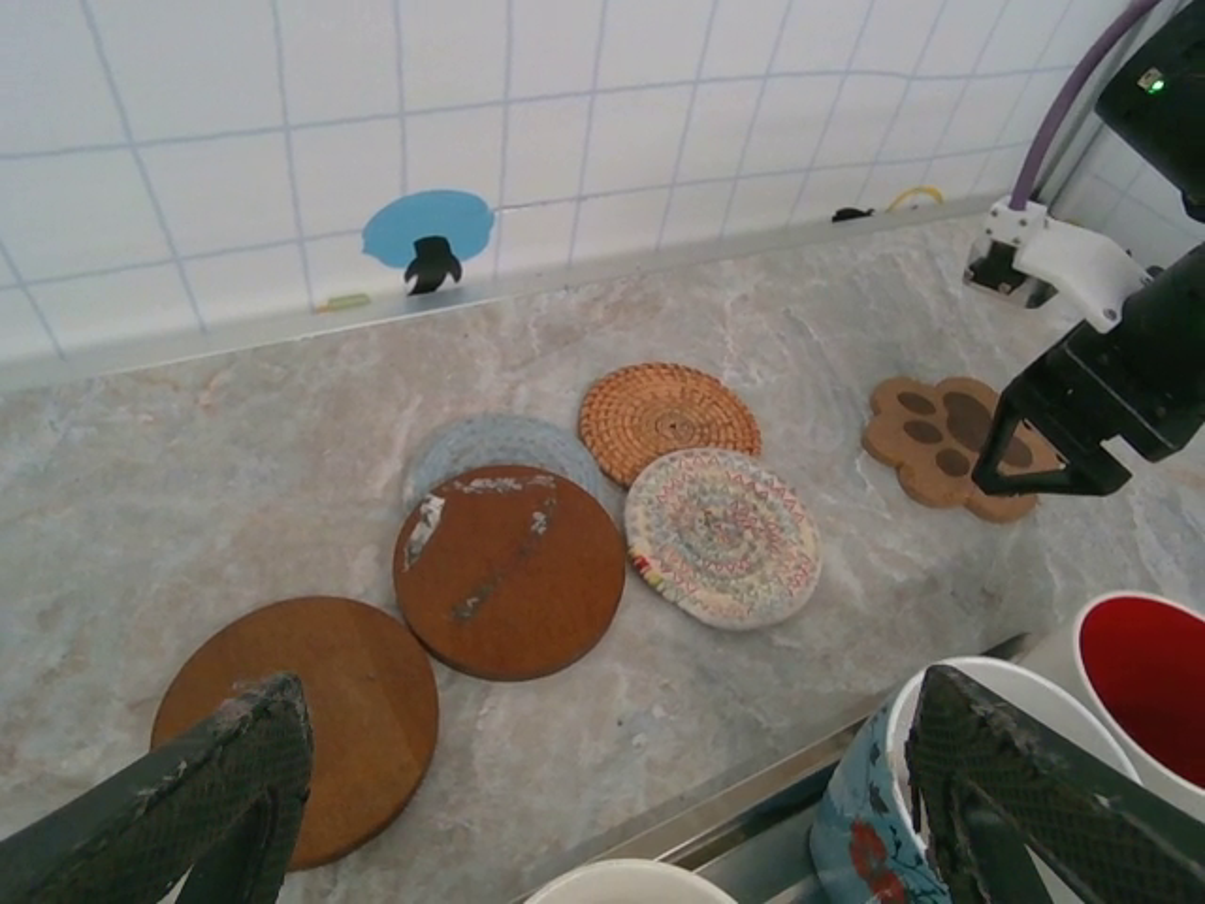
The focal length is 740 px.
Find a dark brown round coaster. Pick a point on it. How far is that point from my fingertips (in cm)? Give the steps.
Where the fingertips would meet: at (610, 709), depth ≈ 9.6 cm
Dark brown round coaster: at (509, 556), depth ≈ 35.0 cm
Ahead = object depth − fingertip depth = 35.0 − 9.6 = 25.4 cm
Right of the fingertips ≈ -4.4 cm
Down from the fingertips ≈ 1.5 cm
Straight-line distance = √(ahead² + right² + down²) = √(25.4² + (-4.4)² + 1.5²) = 25.8 cm
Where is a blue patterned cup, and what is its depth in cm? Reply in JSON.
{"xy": [868, 852], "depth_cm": 22.7}
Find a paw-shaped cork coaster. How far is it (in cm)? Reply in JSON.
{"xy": [927, 432], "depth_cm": 45.9}
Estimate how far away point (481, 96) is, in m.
0.45
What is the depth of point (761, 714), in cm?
33.1
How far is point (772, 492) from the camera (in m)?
0.40
